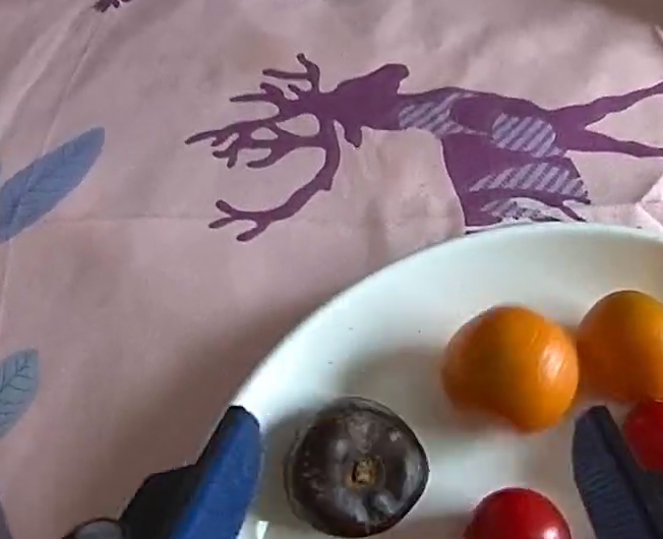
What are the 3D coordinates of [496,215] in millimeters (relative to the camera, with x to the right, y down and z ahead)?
(64, -21, 238)

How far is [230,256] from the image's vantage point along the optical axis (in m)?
0.232

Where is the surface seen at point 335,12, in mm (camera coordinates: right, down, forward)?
(-1, -136, 314)

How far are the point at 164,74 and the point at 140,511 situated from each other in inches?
9.62

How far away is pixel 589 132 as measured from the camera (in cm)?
26.2

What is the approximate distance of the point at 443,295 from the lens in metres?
0.196

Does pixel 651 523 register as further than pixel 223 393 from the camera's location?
No

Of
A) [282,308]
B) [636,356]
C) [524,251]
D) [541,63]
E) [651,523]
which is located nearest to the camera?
[651,523]

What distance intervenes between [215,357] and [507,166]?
0.462ft

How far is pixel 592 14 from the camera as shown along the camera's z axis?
0.312 meters

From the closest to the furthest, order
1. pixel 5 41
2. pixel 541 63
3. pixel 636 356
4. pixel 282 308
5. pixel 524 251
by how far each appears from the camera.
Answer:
pixel 636 356 → pixel 524 251 → pixel 282 308 → pixel 541 63 → pixel 5 41

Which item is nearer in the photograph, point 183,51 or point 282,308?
point 282,308

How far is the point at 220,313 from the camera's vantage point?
0.721ft

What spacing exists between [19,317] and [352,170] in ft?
0.482

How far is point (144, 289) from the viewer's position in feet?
0.743

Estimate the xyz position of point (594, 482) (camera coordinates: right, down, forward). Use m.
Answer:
(0.048, 0.040, 0.104)

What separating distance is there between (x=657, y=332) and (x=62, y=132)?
0.262 metres

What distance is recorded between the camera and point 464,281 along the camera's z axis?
7.76 inches

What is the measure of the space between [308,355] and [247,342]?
0.128 ft

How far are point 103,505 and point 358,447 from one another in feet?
0.300

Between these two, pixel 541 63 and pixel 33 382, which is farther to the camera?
pixel 541 63

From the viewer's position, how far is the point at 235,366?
0.210m

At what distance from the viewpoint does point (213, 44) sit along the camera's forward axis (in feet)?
0.986
